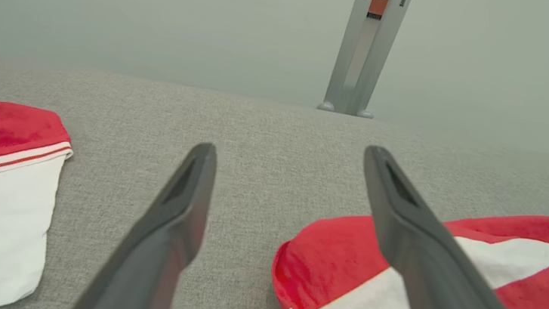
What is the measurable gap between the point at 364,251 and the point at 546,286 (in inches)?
4.31

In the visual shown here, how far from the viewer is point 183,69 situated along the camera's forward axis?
72.3cm

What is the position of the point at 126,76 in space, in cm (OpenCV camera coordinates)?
(-18.0, -9.5, 44.3)

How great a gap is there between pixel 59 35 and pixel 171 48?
20.4 centimetres

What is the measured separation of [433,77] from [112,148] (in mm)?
668

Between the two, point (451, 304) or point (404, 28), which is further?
point (404, 28)

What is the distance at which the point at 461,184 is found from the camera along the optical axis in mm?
379

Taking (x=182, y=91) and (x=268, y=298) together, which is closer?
(x=268, y=298)

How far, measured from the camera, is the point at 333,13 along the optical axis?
0.677 m

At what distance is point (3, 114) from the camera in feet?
0.932

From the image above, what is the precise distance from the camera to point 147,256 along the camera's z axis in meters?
0.071

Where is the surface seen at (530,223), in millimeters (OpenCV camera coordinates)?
(195, 52, 278)

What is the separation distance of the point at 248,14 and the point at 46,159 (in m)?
0.487

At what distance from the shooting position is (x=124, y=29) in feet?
2.198

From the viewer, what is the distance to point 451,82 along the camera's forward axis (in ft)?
2.518

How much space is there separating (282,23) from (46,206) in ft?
1.784

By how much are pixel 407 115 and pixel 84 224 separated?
2.346 ft

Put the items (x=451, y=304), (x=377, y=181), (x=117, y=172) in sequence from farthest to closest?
1. (x=117, y=172)
2. (x=377, y=181)
3. (x=451, y=304)

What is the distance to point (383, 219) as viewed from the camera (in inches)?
3.42

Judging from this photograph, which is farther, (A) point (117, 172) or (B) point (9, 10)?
(B) point (9, 10)

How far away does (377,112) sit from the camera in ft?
2.634

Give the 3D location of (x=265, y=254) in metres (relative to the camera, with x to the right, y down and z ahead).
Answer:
(-0.006, 0.068, 0.256)

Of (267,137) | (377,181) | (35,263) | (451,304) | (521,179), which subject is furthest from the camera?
(521,179)
